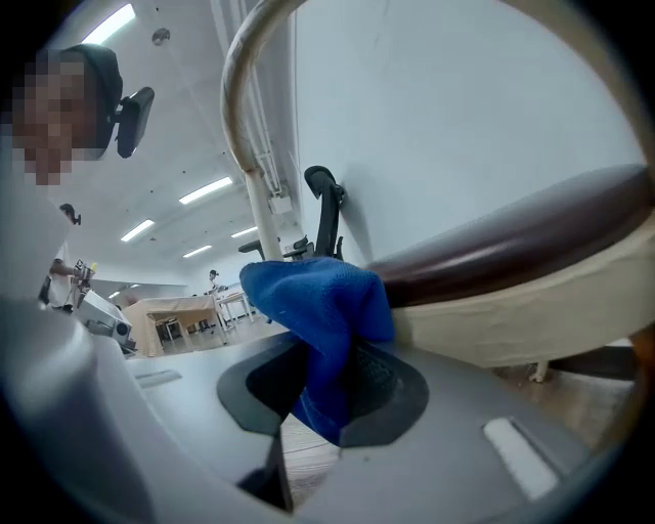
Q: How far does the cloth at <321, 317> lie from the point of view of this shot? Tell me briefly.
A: The camera is 0.08 m from the cloth at <321, 317>.
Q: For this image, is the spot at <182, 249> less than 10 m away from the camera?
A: Yes
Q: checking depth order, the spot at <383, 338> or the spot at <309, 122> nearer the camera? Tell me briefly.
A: The spot at <383, 338> is closer.
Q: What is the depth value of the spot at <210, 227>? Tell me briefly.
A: Roughly 4.84 m from the viewpoint.
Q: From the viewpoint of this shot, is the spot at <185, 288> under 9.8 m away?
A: Yes
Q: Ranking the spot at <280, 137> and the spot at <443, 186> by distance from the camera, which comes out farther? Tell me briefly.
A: The spot at <280, 137> sits farther back.
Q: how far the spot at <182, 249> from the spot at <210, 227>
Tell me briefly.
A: My estimate is 1.82 m.
